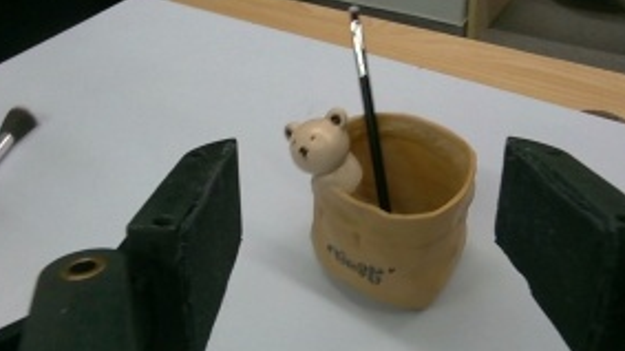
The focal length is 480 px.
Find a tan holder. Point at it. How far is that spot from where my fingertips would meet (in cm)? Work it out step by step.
Where the fingertips would meet: pixel (368, 171), depth ~ 11.2 cm
Tan holder: pixel (392, 252), depth ~ 21.6 cm
Forward = object depth - fingertip depth = 21.6 - 11.2 = 10.4 cm
Right of the fingertips ~ 1.9 cm
Down from the fingertips ~ 4.3 cm
Distance = sqrt(forward**2 + right**2 + down**2) = sqrt(10.4**2 + 1.9**2 + 4.3**2) = 11.4 cm
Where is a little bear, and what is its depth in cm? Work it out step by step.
Pixel: (319, 140)
Edges: (314, 120), (332, 186)
Span in pixels = sqrt((332 - 314)**2 + (186 - 120)**2) = 68 px
True span ~ 3.1 cm
Depth = focal length * true span / span in pixels = 480 * 3.1 / 68 = 21.9 cm
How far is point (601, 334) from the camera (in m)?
0.073
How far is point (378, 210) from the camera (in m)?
0.205
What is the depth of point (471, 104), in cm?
37.4
